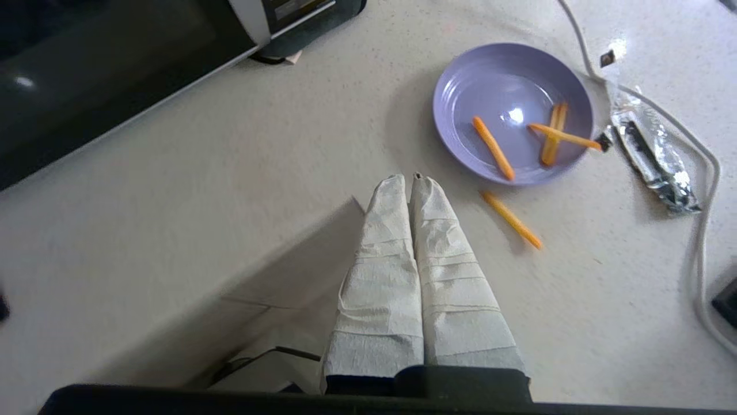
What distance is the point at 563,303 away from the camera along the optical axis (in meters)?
0.402

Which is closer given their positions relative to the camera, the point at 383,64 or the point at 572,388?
the point at 572,388

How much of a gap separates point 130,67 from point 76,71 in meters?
0.046

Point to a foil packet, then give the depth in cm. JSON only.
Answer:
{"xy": [653, 159], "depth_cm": 45.0}

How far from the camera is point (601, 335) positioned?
39.1 centimetres

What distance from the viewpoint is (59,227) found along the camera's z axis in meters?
0.451

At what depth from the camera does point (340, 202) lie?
441 millimetres

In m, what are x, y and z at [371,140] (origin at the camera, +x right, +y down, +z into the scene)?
(0.004, -0.085, 0.463)

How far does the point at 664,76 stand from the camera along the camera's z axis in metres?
0.492

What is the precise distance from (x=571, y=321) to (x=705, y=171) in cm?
26.4

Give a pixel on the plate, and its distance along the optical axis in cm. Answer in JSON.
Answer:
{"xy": [512, 113], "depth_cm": 47.8}

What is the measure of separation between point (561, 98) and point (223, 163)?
1.449ft

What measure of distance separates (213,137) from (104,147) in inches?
5.57

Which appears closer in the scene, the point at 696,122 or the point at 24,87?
the point at 24,87

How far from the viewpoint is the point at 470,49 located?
19.90 inches

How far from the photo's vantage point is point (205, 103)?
490 millimetres

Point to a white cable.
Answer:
[715, 173]

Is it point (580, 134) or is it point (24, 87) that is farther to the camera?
point (580, 134)

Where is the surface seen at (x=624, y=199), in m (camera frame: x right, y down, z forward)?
(0.307, -0.011, 0.437)

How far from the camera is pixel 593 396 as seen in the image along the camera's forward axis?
0.373 metres
